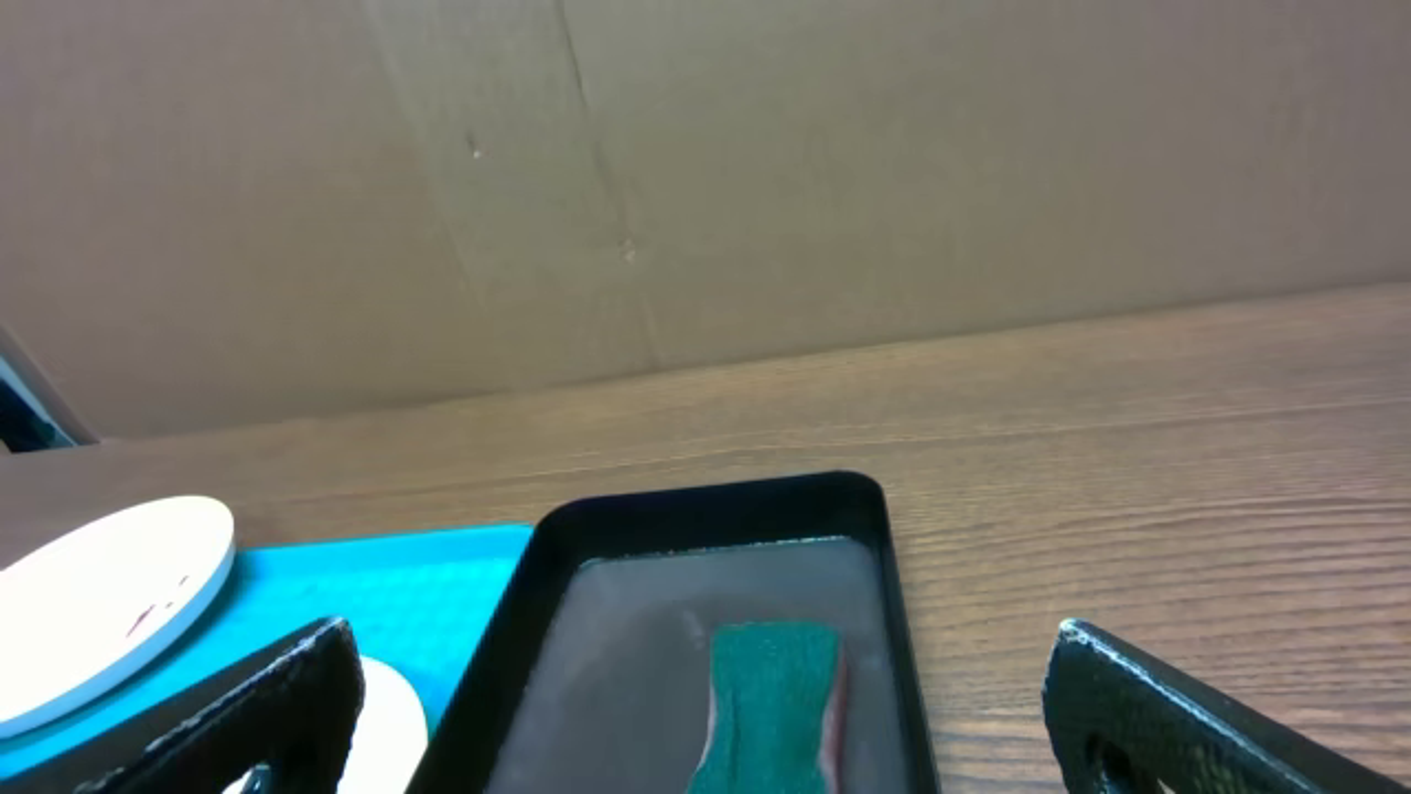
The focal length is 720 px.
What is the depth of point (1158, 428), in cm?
42.6
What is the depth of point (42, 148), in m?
0.648
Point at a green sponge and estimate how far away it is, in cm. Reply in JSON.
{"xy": [777, 660], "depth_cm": 28.7}
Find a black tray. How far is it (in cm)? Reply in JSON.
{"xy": [649, 565], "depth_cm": 40.3}
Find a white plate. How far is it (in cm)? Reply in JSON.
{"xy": [111, 592], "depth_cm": 47.0}
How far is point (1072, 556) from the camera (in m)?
0.349
